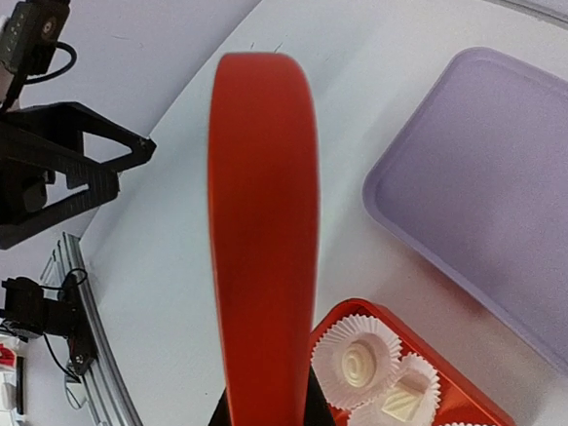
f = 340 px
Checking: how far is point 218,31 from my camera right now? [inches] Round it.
22 inches
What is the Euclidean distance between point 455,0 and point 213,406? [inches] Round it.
22 inches
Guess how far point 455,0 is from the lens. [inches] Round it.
13 inches
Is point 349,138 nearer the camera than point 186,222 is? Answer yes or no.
yes
